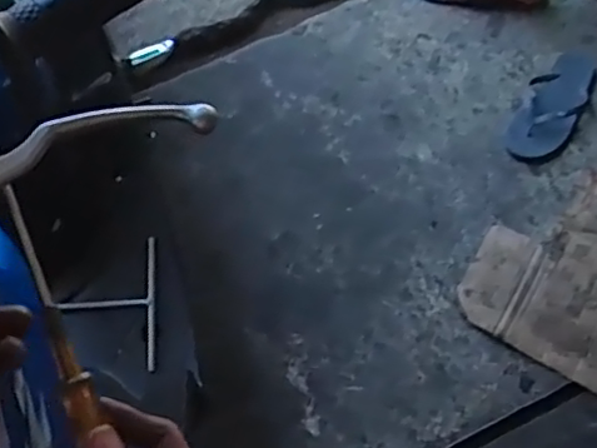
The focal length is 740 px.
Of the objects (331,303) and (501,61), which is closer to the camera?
(331,303)

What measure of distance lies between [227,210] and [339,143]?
0.280 m

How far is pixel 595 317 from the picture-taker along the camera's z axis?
1.376m

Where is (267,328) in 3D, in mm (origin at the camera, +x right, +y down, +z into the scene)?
(-58, 195, 1374)

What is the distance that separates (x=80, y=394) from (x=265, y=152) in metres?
1.166

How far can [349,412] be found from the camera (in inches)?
51.20

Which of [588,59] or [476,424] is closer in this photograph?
[476,424]

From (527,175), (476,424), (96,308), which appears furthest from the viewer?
(527,175)

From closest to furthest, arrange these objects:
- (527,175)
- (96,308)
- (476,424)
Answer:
(96,308) → (476,424) → (527,175)

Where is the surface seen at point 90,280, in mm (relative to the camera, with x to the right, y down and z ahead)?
(-313, 86, 1121)

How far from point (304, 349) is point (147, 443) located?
0.938 meters

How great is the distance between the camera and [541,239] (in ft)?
4.714

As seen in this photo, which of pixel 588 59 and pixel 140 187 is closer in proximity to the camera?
pixel 140 187

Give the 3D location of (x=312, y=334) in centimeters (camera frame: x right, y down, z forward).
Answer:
(2.6, 20.6, 137.2)

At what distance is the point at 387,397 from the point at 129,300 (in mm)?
495

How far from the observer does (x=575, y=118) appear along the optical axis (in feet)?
5.036

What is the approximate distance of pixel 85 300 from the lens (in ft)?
3.677

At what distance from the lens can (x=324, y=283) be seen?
141.8cm

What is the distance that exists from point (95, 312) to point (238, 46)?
823mm

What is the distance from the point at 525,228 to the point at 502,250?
7.5 cm

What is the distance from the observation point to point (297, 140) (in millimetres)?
1552

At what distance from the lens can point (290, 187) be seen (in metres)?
1.513

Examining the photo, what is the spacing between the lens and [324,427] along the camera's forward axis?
4.264 ft
